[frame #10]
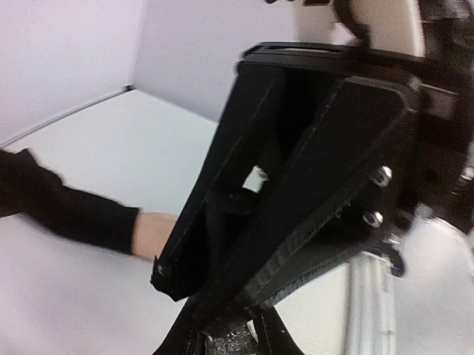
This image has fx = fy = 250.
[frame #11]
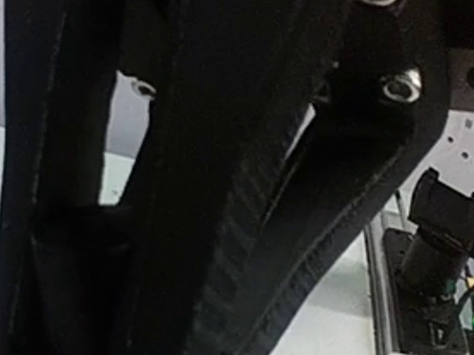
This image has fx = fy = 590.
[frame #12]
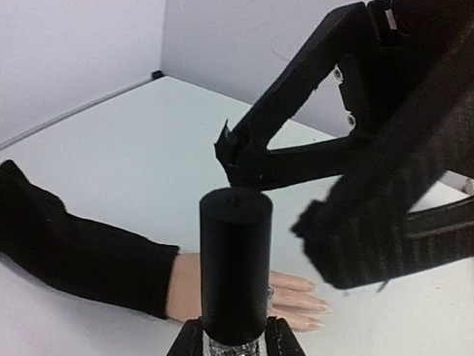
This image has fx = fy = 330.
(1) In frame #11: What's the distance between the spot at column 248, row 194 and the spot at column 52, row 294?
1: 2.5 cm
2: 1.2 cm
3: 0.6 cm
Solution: 1
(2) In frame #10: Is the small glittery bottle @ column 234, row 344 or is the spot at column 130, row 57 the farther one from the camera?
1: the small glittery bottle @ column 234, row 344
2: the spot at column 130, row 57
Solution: 2
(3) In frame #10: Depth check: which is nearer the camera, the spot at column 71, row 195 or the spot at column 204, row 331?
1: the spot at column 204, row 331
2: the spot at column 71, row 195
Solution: 1
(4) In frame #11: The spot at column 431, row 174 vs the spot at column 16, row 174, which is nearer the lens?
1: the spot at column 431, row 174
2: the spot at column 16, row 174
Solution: 2
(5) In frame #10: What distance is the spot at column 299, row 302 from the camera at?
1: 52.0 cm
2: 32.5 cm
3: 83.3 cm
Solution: 2
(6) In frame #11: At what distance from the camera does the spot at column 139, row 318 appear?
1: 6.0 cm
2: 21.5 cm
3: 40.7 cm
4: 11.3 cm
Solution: 1
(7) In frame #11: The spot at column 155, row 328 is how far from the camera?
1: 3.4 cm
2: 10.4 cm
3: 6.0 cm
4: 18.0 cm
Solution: 3
